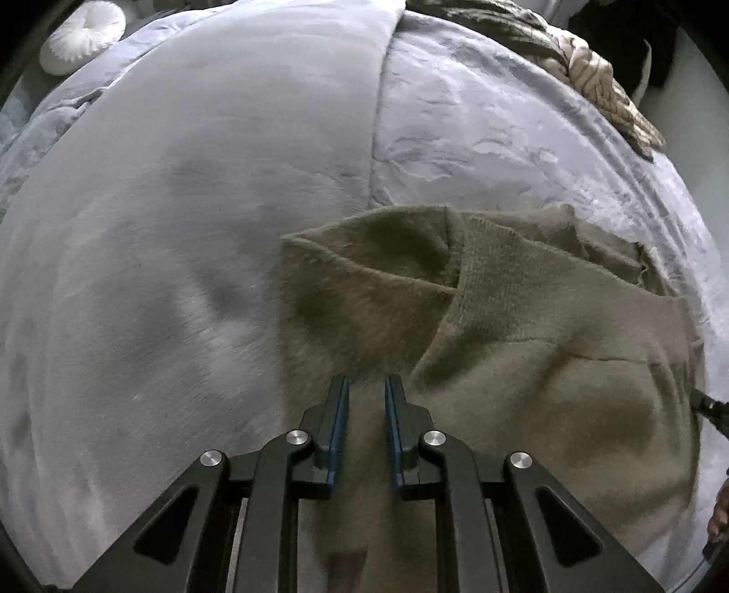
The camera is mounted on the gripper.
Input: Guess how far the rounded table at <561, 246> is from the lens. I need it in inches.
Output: can't see any rounded table
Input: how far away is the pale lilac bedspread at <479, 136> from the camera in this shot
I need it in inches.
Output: roughly 9.7 inches
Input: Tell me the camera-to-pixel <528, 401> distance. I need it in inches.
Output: roughly 5.3 inches
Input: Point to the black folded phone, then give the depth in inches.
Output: black folded phone not visible
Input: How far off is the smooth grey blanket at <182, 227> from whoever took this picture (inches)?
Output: roughly 6.7 inches
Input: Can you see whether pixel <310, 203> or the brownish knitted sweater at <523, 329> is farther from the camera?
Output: pixel <310, 203>
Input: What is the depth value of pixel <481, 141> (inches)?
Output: roughly 9.6 inches
